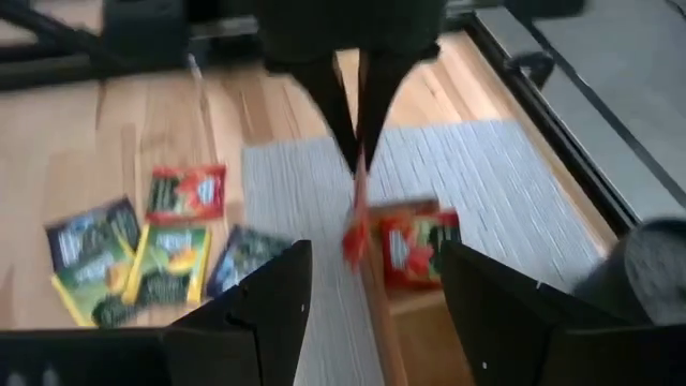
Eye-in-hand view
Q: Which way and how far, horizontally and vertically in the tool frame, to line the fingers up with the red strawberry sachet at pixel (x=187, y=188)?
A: left 186 millimeters / down 68 millimeters
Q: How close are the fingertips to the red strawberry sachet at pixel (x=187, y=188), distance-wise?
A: 319 millimeters
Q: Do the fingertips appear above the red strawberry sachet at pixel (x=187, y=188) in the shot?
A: no
